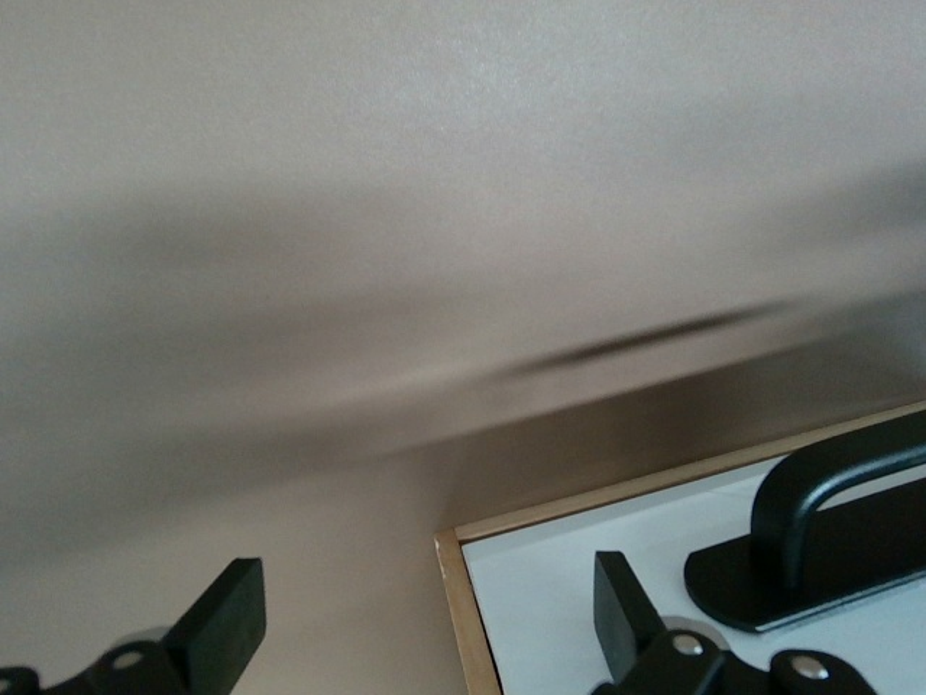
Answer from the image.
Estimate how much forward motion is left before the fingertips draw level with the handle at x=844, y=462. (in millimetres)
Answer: 60 mm
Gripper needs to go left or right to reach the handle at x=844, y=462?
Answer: Right
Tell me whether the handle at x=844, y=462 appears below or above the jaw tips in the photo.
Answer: Above
